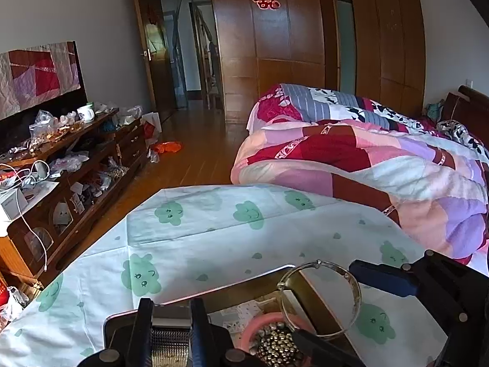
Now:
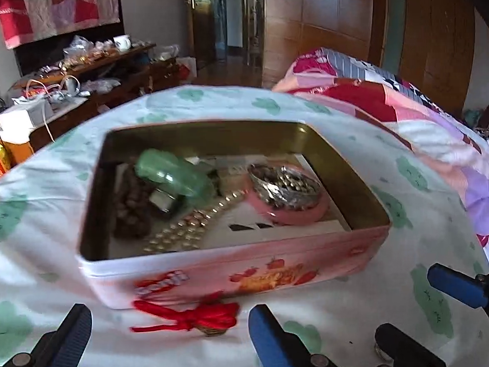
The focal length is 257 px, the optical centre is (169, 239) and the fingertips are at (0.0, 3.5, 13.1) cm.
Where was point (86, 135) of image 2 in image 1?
[76, 291]
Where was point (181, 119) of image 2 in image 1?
[166, 261]
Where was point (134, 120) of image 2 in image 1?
[120, 265]
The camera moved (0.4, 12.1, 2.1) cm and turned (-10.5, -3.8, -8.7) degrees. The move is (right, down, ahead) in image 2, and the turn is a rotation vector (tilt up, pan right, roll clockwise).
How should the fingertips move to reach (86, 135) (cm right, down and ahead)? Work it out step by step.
Same point in image 1: (76, 291)
Lens distortion: too large to triangulate
Depth ≈ 29.3 cm
Right of the camera ≈ -10.5 cm
Down from the camera ≈ -13.2 cm
From the fingertips = (right, down, depth) - fingertips = (-10.5, -13.2, 29.3) - (0.0, 3.5, 13.1) = (-10.5, -16.7, 16.2) cm
Is that point where the fingertips would close? no
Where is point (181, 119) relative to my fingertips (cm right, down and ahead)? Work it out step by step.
Same point in image 1: (166, 261)
Lens distortion: too large to triangulate
Depth ≈ 30.8 cm
Right of the camera ≈ 1.6 cm
Down from the camera ≈ -15.6 cm
From the fingertips = (right, down, depth) - fingertips = (1.6, -15.6, 30.8) - (0.0, 3.5, 13.1) = (1.6, -19.1, 17.7) cm
Is that point where the fingertips would close? no
